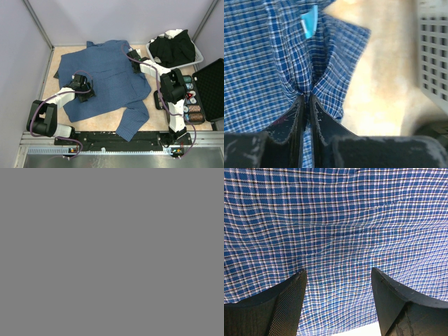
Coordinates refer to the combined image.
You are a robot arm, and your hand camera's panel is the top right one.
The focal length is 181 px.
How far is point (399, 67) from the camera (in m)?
0.20
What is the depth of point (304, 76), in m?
0.15
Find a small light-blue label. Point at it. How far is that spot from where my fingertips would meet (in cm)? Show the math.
Where the fingertips would meet: pixel (307, 98), depth ≈ 14.9 cm
Small light-blue label: pixel (310, 21), depth ≈ 16.1 cm
Ahead = object depth - fingertip depth = 16.1 - 14.9 = 1.2 cm
Right of the fingertips ≈ 0.2 cm
Down from the fingertips ≈ -6.7 cm
Total distance = √(ahead² + right² + down²) = √(1.2² + 0.2² + (-6.7)²) = 6.8 cm
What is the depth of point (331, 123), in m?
0.09
